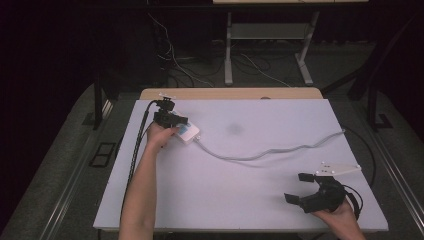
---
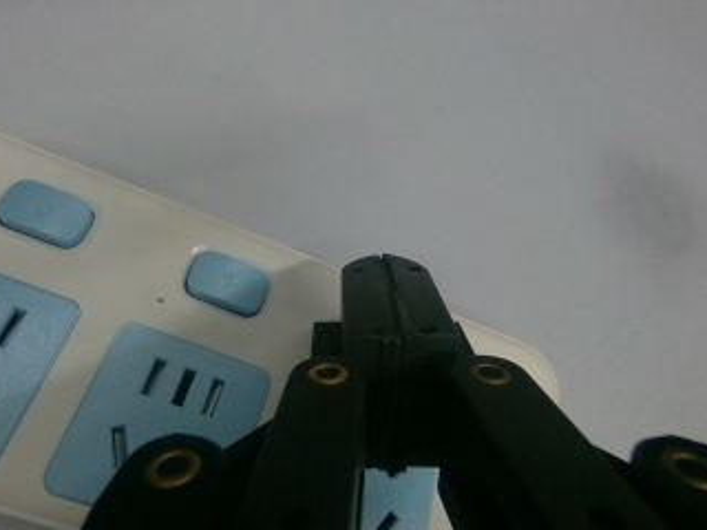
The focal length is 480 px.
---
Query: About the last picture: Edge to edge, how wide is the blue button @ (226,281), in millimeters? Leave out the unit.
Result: 11
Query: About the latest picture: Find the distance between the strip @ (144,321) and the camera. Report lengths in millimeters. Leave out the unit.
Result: 103
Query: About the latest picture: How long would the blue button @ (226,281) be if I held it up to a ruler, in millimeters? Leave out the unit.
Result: 19
